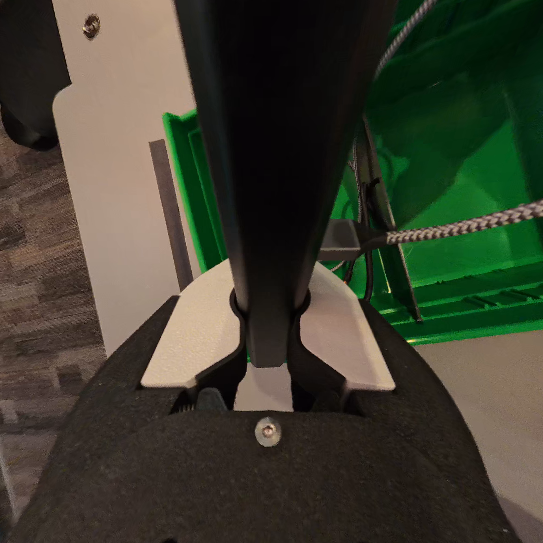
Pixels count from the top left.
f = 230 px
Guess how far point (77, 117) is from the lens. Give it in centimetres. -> 33.2 centimetres
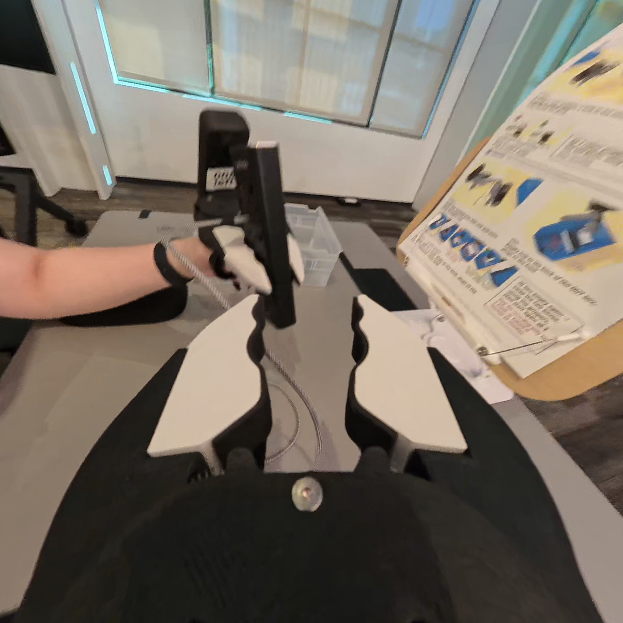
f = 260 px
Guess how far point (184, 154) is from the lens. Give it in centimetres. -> 242.4 centimetres
